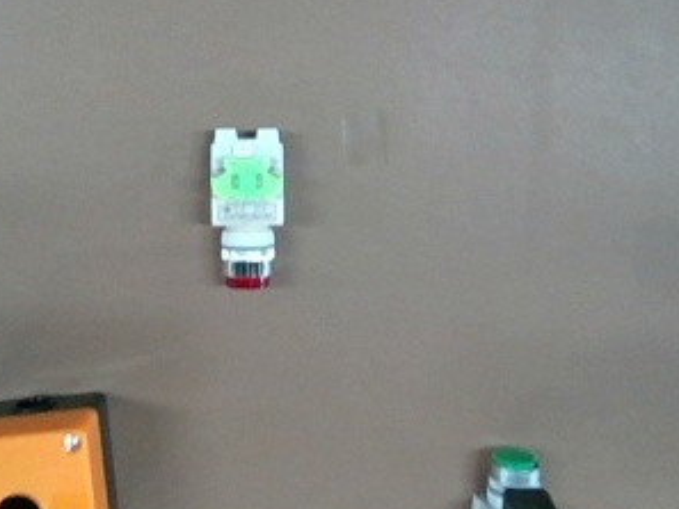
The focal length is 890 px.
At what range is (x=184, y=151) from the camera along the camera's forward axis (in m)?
0.464

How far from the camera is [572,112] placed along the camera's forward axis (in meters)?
0.485

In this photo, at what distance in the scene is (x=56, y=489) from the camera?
16.66 inches

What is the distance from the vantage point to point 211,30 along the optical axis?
45.6 centimetres

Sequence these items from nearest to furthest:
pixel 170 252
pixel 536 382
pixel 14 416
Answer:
1. pixel 14 416
2. pixel 170 252
3. pixel 536 382

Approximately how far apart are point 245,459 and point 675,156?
0.291 meters

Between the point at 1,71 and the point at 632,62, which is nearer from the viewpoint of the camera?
the point at 1,71

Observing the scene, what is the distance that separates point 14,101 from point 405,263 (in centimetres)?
22.5

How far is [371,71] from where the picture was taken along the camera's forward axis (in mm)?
469

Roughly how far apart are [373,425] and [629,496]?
0.506ft

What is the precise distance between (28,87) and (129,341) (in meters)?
0.144

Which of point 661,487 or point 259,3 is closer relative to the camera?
point 259,3

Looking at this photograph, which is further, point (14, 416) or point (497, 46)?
point (497, 46)

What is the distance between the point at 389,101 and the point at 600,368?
0.192 m

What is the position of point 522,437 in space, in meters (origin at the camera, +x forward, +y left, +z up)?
(0.511, -0.102, -0.101)

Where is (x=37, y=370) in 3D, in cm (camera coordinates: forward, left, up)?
(47.4, 16.2, -6.2)

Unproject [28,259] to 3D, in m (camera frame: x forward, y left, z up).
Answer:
(0.464, 0.165, -0.002)

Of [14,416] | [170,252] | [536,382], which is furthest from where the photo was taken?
[536,382]

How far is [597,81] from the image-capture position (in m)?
0.484

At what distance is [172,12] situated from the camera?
1.483 ft

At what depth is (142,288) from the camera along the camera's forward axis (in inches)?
18.64

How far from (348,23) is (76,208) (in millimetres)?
174

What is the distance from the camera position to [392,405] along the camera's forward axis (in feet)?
1.637
